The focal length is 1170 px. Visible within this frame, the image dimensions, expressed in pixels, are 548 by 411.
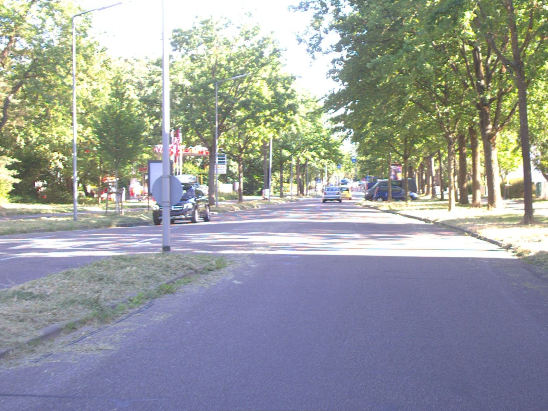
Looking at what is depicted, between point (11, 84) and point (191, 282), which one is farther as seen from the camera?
point (11, 84)

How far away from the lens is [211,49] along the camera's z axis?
77639mm

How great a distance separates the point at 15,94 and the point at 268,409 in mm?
53856

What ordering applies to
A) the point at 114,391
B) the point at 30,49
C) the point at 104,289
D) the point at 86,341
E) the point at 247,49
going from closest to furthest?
the point at 114,391
the point at 86,341
the point at 104,289
the point at 30,49
the point at 247,49

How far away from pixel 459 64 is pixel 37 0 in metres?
21.5

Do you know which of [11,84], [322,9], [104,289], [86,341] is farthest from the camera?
[11,84]

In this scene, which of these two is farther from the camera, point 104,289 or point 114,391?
point 104,289

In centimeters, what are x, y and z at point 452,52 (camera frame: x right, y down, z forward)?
(771, -656, 5069)

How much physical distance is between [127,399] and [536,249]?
18047mm

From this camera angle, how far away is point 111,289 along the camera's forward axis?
1510 centimetres

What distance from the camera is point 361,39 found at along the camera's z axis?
2062 inches

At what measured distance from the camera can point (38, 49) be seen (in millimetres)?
62320

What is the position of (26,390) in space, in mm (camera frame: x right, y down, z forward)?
(-1820, 1354, 8647)

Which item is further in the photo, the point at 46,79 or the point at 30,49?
the point at 30,49

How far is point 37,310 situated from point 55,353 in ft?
7.54

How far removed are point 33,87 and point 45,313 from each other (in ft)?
158

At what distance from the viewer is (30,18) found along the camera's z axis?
53317 mm

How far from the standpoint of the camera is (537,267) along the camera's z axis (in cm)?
2131

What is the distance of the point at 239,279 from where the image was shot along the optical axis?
1812 centimetres

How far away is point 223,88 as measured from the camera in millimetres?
77694

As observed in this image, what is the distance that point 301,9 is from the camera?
52413 millimetres

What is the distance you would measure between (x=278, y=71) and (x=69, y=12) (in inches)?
1048

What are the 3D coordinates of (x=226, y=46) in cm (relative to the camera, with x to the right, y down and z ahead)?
(-319, -1064, 7877)
